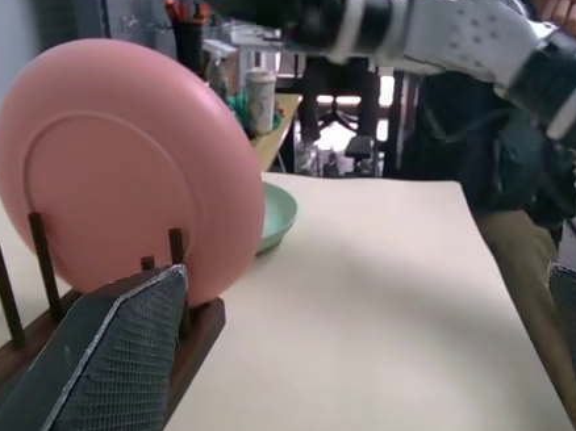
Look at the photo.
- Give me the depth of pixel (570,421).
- 308 mm
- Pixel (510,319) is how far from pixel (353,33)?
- 252 mm
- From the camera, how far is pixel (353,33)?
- 368 mm
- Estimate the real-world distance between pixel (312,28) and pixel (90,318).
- 326 mm
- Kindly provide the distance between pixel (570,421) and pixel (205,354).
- 242 mm
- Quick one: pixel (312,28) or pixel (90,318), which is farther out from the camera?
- pixel (312,28)
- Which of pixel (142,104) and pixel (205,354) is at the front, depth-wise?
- pixel (142,104)
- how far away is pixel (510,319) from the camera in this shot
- 402 mm
